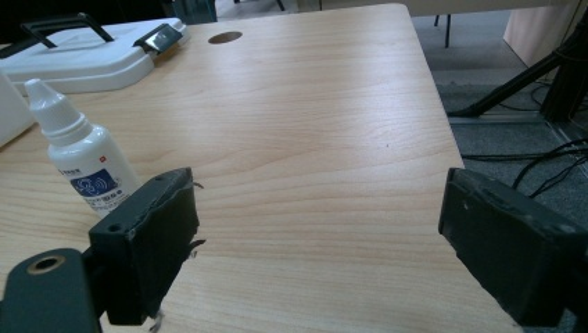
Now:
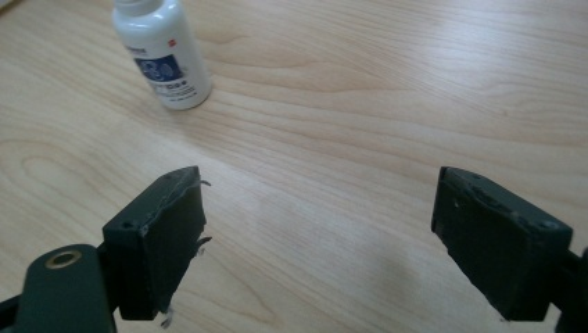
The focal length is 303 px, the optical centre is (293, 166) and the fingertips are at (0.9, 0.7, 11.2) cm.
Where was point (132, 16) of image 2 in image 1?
[65, 145]
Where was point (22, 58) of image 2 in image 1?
out of view
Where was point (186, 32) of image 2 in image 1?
[115, 150]
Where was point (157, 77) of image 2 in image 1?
[93, 191]
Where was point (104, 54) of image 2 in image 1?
[44, 197]
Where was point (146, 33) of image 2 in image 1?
[78, 156]
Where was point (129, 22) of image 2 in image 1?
[63, 151]
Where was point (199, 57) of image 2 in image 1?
[131, 171]
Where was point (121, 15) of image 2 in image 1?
[55, 147]
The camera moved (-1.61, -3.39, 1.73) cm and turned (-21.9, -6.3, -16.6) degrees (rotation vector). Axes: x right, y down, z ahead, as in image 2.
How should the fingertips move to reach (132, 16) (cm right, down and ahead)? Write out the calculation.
Match in image 1: (65, 145)
Lens distortion: small
Corrected for the turn = (65, 145) rotated by (21.9, 6.3, 16.6) degrees = (118, -41)
Shift in y = -41 - 16 = -57 px
Pixels from centre = -41 - 166 = -207 px
Depth = (focal length × move down - pixels from centre × move ahead) / shift = (303 × (-3.39) - (-207) × 1.73) / (-57) = (-1027.17 - (-358.11)) / (-57) = -669.06 / (-57) = 11.7 cm
Right of the camera = (x - centre x) × depth / focal length = (132 - 293) × 11.7 / 303 = -6.2 cm
Down from the camera = (y - centre y) × depth / focal length = (16 - 166) × 11.7 / 303 = -5.8 cm
From the fingertips = (right, down, depth) - fingertips = (-6.2, -5.8, 11.7) - (0.9, 0.7, 11.2) = (-7.1, -6.5, 0.5) cm
Between the fingers? no
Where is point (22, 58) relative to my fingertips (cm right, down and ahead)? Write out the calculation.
Match in image 1: out of view, so can't triangulate
Estimated depth ≈ 19.3 cm
Right of the camera = (x - centre x) × depth / focal length = (22 - 293) × 19.3 / 303 = -17.3 cm
Down from the camera = (y - centre y) × depth / focal length = (58 - 166) × 19.3 / 303 = -6.9 cm
From the fingertips = (right, down, depth) - fingertips = (-17.3, -6.9, 19.3) - (0.9, 0.7, 11.2) = (-18.2, -7.6, 8.1) cm
Between the fingers? no
